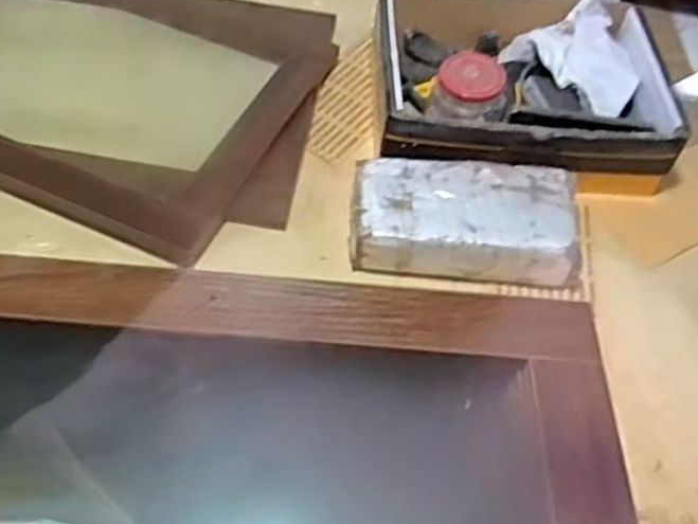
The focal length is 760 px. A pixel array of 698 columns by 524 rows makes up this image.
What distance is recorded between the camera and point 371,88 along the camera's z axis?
90.2 cm

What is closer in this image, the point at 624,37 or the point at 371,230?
the point at 371,230

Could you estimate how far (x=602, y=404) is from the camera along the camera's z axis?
1.455 feet

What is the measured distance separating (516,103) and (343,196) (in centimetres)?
21.8

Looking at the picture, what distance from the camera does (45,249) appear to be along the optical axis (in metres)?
0.727

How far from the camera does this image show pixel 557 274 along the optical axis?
0.721 meters

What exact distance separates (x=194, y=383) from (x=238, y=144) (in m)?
0.279

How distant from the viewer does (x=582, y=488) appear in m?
0.412

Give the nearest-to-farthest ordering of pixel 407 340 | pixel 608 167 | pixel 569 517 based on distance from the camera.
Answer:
pixel 569 517 < pixel 407 340 < pixel 608 167

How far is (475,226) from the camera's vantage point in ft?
2.310

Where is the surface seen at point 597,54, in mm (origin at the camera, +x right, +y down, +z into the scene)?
(275, -230, 850)

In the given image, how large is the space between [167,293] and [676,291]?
52.1cm

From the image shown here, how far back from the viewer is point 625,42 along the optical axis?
874 millimetres

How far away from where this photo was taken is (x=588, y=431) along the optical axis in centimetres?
43.2

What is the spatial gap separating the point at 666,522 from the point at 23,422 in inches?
20.17

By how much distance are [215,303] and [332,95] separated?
473 millimetres

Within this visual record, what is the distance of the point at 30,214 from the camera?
0.736m

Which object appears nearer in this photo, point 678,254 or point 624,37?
point 678,254

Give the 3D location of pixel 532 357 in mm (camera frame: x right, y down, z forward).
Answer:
(108, 56, 459)

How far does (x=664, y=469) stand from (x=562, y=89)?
1.383ft

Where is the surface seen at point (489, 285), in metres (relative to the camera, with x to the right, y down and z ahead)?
(0.135, 0.022, 0.738)

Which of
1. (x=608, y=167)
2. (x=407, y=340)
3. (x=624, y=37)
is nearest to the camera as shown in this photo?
(x=407, y=340)

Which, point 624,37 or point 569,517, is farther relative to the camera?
point 624,37
